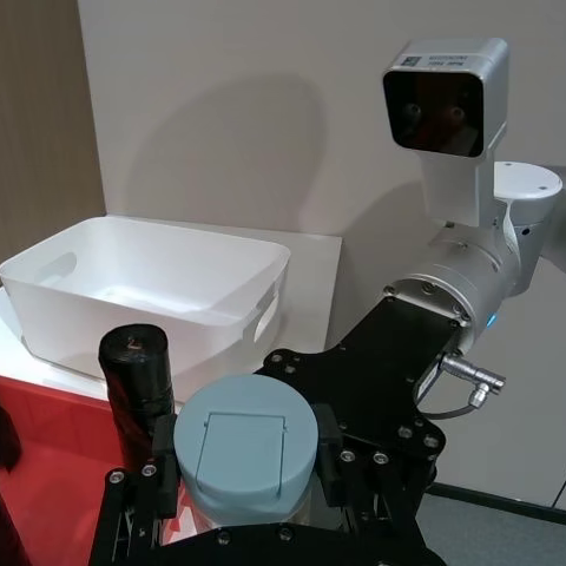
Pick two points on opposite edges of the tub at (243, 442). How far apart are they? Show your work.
Real span ≈ 4.8 cm
Opposite edges: (176, 450), (316, 450)
Apparent span = 316 - 176 = 140 px
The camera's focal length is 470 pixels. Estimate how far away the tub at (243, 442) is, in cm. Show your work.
Depth = focal length * real span / apparent span = 470 * 4.8 / 140 = 16.1 cm
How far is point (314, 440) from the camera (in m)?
0.160
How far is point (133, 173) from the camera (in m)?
0.933
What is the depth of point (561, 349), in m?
0.897
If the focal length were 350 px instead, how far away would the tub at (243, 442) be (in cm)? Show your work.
Depth = focal length * real span / apparent span = 350 * 4.8 / 140 = 12.0 cm
